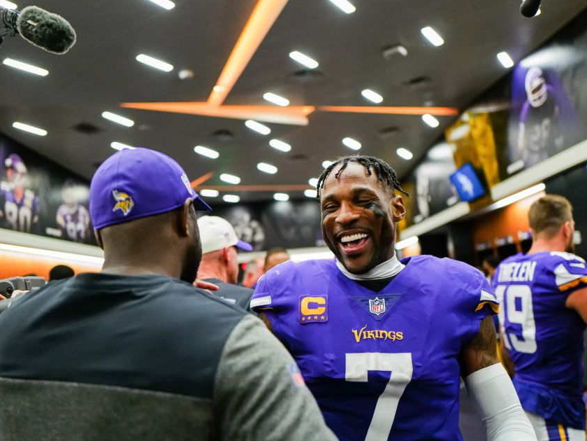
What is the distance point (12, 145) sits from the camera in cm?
1164

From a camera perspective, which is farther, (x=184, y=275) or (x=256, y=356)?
(x=184, y=275)

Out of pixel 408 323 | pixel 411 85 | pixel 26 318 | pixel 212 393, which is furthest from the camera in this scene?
pixel 411 85

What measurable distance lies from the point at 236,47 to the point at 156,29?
129 centimetres

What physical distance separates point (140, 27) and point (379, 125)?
19.5ft

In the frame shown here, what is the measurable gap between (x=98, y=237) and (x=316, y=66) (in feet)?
24.9

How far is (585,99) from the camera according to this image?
6804mm

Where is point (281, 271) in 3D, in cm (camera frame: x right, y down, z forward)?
(-4, 17, 194)

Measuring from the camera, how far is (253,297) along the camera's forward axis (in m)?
1.90

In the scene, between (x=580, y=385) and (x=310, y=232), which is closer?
(x=580, y=385)

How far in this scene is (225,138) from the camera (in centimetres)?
1220

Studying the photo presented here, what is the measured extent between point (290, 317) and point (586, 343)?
23.1 ft

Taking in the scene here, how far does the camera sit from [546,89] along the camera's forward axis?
7.73m

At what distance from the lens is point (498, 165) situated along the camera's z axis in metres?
9.39

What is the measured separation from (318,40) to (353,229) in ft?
20.3

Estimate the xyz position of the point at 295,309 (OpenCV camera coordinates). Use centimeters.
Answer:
(1, 28, 181)

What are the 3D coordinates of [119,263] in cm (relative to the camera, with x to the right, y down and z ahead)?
(-37, 9, 120)

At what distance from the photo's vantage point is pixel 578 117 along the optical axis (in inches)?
276

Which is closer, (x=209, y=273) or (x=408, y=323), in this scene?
(x=408, y=323)

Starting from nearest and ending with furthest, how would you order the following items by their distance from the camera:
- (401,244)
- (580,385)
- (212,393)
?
1. (212,393)
2. (580,385)
3. (401,244)

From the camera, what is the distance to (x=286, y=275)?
74.8 inches

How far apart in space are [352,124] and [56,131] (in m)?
5.87

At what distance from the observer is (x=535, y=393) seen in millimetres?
3233
